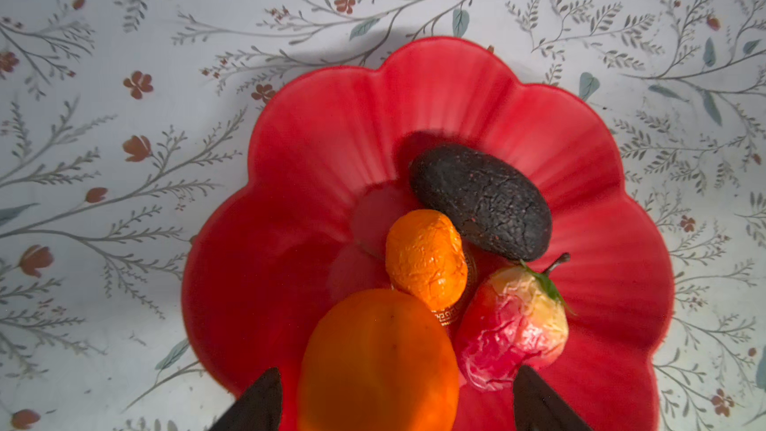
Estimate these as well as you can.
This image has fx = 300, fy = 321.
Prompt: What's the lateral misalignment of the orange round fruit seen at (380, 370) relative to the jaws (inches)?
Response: 0.2 inches left

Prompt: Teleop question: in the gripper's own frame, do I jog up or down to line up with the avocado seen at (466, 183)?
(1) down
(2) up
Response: (2)

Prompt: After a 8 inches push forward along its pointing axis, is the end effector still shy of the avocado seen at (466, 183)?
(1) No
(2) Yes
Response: (1)

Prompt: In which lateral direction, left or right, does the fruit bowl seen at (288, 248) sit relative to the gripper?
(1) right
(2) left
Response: (2)

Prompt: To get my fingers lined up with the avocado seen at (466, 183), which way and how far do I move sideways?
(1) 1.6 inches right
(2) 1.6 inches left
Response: (1)

